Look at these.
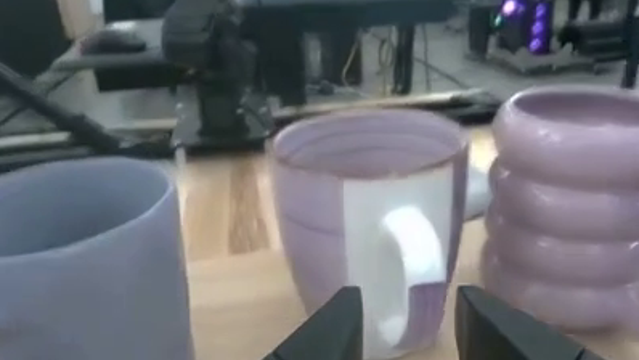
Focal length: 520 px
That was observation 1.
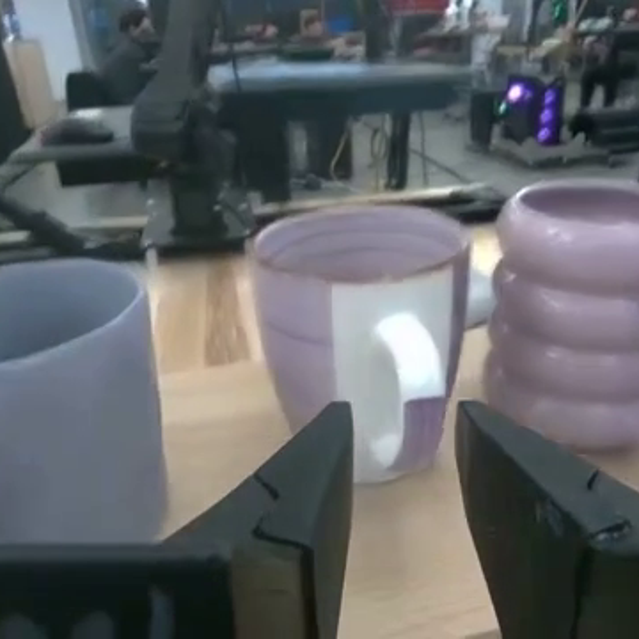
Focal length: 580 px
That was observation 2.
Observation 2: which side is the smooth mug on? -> left
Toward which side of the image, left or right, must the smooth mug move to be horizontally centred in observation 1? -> right
